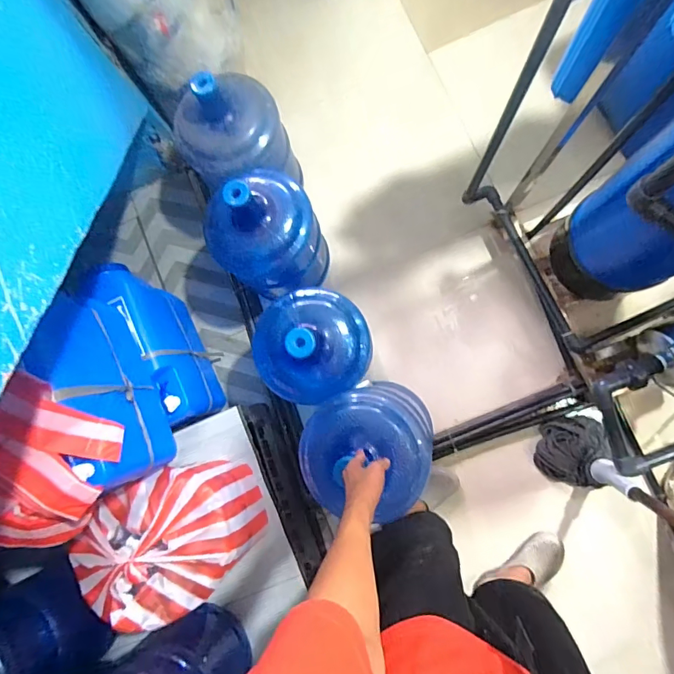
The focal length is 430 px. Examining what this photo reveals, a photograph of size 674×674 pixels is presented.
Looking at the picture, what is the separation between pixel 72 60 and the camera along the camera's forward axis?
75.4 cm

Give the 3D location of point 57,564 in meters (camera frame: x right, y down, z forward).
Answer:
(-0.696, 0.565, 1.066)

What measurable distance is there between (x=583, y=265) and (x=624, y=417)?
441 mm

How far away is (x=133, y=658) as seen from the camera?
33.14 inches

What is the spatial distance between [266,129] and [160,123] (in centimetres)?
36.4

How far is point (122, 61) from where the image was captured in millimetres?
995

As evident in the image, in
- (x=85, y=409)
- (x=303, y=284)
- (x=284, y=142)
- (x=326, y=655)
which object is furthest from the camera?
(x=303, y=284)

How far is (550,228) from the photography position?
118.0cm

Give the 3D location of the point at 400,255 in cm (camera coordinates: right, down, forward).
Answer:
(19.4, -24.8, 130.4)

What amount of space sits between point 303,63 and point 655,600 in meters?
1.862

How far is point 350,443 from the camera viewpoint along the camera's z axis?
33.87 inches

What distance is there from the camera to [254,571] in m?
1.071

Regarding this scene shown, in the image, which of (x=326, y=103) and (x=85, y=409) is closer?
(x=85, y=409)

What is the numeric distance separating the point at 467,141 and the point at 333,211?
18.01 inches

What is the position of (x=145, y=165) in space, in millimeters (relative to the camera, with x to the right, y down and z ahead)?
(-584, -524, 1306)

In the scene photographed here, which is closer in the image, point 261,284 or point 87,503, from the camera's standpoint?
point 87,503

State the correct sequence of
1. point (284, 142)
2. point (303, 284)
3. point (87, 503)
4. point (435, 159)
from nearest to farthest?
point (87, 503), point (284, 142), point (303, 284), point (435, 159)

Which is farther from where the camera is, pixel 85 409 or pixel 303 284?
pixel 303 284

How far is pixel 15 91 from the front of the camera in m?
0.568

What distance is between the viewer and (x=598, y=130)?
1.046 metres

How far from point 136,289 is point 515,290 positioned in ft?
3.392

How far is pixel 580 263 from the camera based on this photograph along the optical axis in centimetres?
102.9

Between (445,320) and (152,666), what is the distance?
108.4 cm
